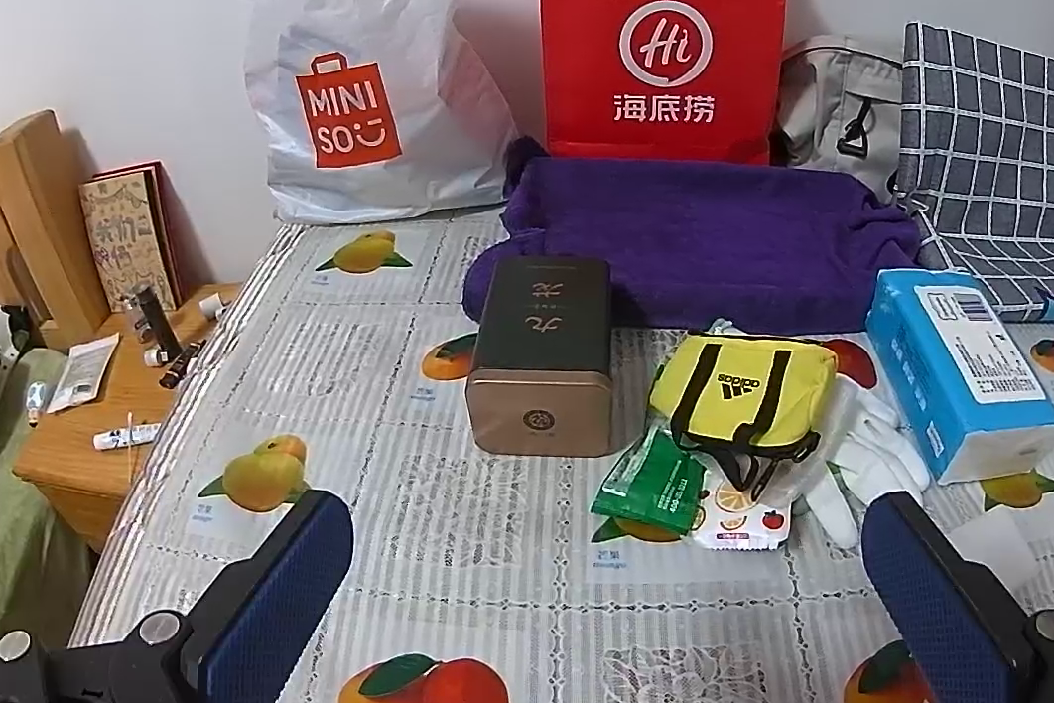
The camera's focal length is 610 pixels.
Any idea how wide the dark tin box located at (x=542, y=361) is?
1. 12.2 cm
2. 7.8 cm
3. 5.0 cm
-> 2. 7.8 cm
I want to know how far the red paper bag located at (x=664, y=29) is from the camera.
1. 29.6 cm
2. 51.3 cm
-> 2. 51.3 cm
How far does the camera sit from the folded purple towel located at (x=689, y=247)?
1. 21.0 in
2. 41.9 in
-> 1. 21.0 in
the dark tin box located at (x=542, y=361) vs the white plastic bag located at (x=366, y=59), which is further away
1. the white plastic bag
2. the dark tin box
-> 1. the white plastic bag
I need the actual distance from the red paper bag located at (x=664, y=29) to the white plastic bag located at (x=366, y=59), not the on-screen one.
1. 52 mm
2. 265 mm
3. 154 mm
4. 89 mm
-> 2. 265 mm
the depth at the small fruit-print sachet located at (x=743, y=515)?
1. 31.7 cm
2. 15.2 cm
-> 1. 31.7 cm
